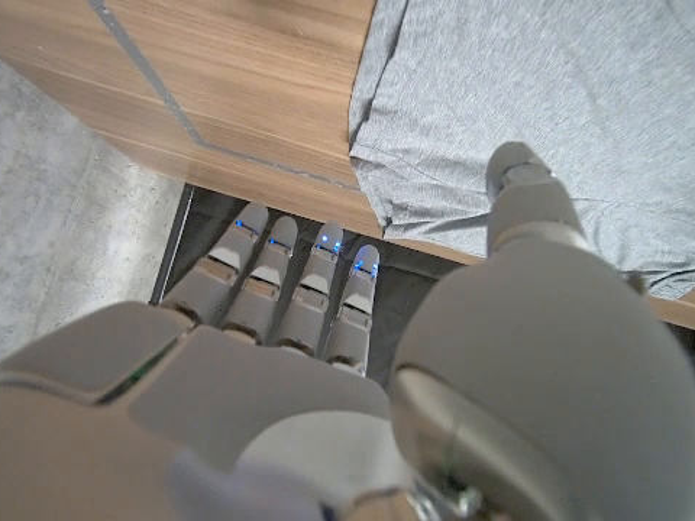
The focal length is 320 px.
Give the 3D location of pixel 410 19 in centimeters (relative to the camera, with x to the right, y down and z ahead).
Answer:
(3.5, -12.7, 19.1)

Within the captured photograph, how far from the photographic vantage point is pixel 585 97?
221 mm

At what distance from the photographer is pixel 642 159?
0.265 metres

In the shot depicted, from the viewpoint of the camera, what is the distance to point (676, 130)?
0.231 metres

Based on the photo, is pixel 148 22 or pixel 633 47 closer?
pixel 633 47

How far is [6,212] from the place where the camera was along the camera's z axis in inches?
15.71

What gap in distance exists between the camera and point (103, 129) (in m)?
0.489

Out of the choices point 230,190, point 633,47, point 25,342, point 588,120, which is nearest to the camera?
point 633,47

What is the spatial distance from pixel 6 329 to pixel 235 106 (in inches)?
18.72

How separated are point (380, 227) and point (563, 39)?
1.508 feet

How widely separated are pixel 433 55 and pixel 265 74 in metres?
0.146

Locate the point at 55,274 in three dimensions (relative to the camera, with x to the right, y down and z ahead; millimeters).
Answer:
(-496, 22, 502)

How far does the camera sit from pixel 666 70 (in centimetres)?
19.2

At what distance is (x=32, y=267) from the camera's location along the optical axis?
456mm

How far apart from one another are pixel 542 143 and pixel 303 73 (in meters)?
0.199

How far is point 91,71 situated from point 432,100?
36.3 cm

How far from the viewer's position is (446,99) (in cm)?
24.5

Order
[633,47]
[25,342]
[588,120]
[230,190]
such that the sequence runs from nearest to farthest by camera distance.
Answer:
[633,47], [588,120], [25,342], [230,190]

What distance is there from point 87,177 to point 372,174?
503mm

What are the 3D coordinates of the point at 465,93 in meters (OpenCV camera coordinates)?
(0.081, -0.108, 0.237)

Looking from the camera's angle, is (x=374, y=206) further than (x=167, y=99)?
Yes

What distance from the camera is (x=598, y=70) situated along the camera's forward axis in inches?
7.86

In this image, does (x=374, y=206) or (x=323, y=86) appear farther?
(x=374, y=206)
